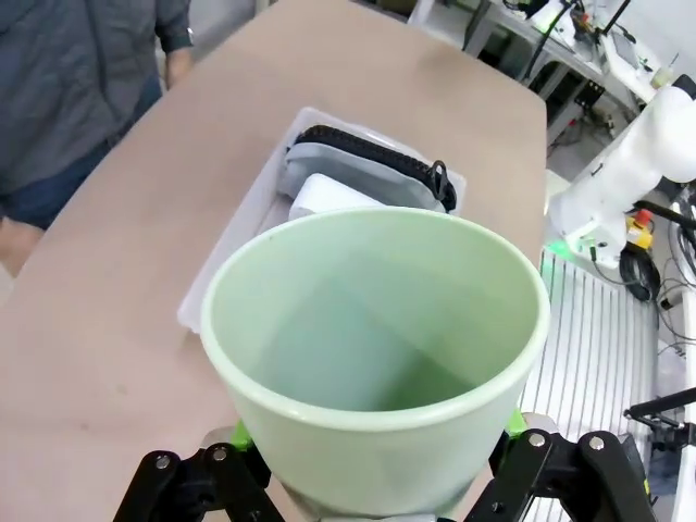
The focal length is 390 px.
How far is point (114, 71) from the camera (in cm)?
36.8
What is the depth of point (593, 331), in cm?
70.4
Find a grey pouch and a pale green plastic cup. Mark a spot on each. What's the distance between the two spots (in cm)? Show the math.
Grey pouch: pixel (389, 176), depth ~ 38.9 cm
Pale green plastic cup: pixel (373, 336), depth ~ 14.1 cm
Offset in the image plane ~ 12.9 cm
Depth offset = 38.9 - 14.1 = 24.8 cm
Straight-line distance = sqrt(offset in the image plane**2 + depth offset**2) = sqrt(12.9**2 + 24.8**2) = 28.0 cm
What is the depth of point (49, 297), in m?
0.339
